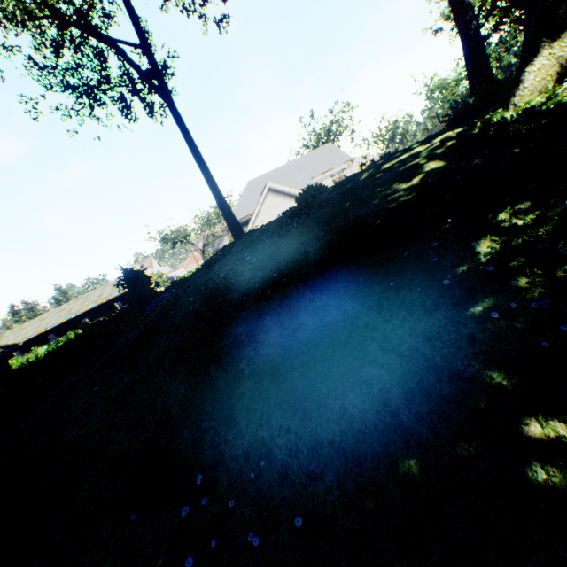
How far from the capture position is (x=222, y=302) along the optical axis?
7023mm

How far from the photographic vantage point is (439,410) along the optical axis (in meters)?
2.65

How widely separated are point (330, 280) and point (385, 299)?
3.94 feet

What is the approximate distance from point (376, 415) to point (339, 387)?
541mm

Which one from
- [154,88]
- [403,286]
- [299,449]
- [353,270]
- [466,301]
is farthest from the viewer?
[154,88]

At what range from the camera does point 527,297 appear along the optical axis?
305 cm

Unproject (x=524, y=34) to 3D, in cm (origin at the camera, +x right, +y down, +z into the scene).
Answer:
(592, -612, 698)

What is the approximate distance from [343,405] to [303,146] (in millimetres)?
70364

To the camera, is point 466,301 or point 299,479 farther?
point 466,301

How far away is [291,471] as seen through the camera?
2.88 m

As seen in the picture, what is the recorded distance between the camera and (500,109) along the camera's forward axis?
6.33 m

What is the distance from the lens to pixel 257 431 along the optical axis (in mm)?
3469

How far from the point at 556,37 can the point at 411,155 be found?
326 cm

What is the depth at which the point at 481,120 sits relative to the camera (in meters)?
6.49

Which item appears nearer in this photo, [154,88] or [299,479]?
[299,479]

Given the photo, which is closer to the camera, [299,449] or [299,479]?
[299,479]

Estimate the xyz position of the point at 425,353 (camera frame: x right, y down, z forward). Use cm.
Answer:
(159, 78, 317)

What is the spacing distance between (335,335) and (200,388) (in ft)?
7.95

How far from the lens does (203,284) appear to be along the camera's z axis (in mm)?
9641

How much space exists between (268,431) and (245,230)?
105 feet

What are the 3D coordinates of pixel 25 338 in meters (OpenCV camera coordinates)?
(-34.90, 7.48, 38.31)

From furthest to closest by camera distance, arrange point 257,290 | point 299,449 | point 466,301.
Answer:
1. point 257,290
2. point 466,301
3. point 299,449

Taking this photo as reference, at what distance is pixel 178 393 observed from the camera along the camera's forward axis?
500cm
